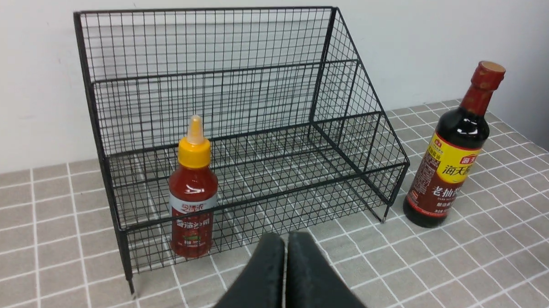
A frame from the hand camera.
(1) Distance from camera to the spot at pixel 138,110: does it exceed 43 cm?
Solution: Yes.
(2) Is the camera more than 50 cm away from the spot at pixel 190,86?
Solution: Yes.
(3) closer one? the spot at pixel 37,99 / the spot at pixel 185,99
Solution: The spot at pixel 37,99.
